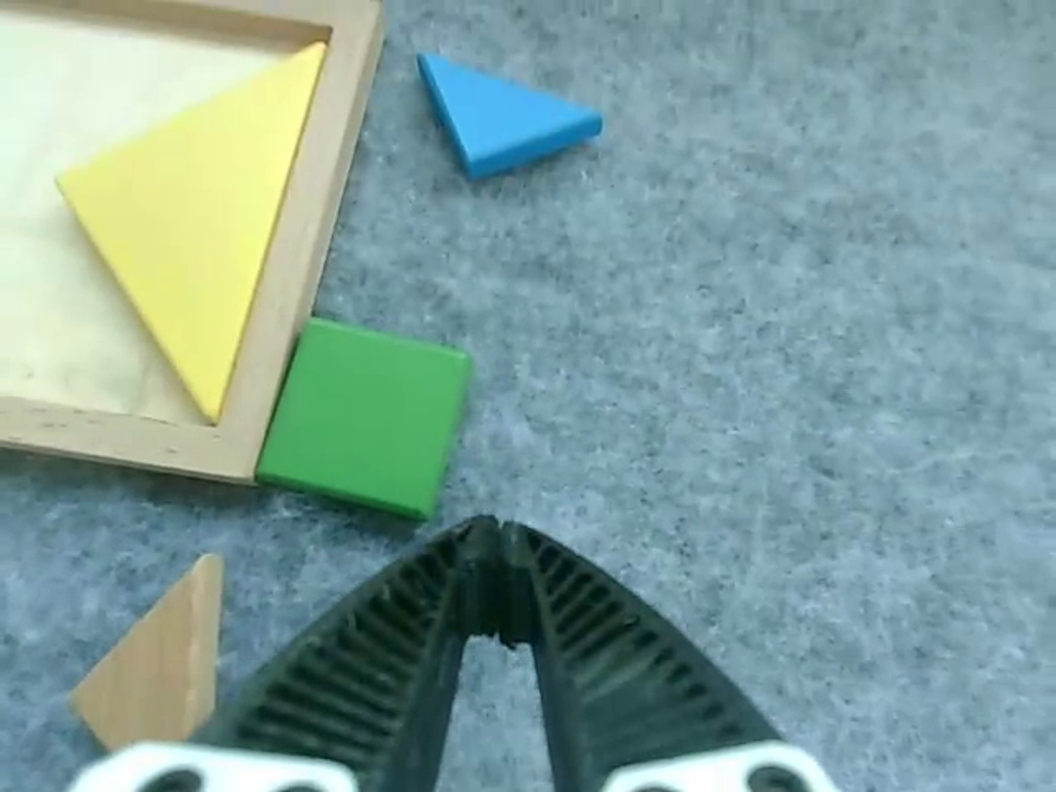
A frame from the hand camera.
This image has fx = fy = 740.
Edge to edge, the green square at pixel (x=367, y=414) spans 3.7cm.
